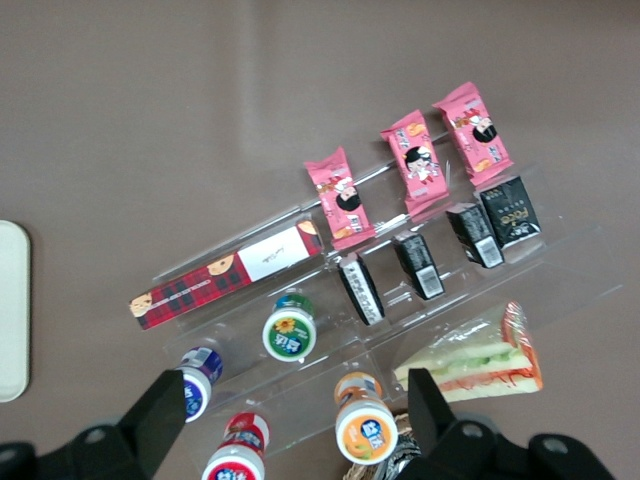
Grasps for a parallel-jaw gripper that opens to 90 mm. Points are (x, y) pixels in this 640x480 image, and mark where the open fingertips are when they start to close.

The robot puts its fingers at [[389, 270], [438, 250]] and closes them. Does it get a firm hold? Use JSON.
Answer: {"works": true}

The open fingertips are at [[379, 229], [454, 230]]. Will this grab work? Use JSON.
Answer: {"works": false, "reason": "slips"}

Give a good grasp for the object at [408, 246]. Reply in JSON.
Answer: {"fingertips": [[395, 272], [435, 254]]}

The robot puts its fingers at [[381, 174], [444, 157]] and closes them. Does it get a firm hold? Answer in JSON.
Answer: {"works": true}

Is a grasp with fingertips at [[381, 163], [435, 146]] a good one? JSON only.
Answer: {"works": true}

